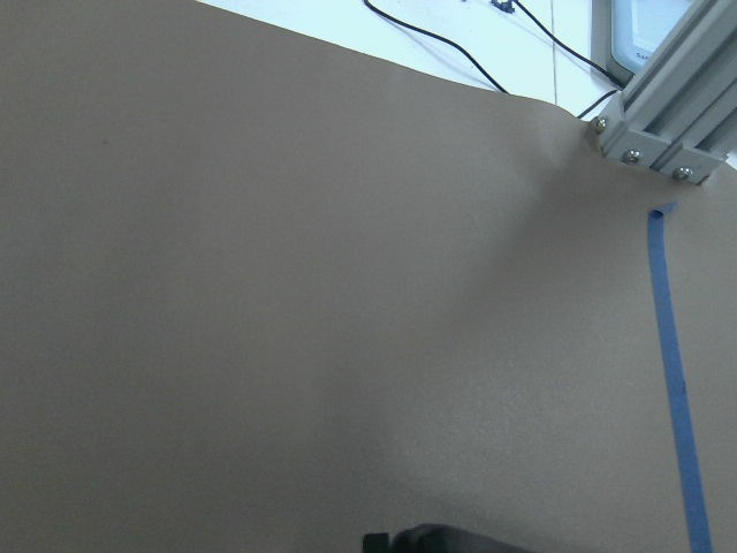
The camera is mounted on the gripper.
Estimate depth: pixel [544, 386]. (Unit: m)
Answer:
0.229
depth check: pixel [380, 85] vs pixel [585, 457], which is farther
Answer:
pixel [380, 85]
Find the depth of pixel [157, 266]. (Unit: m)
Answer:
0.216
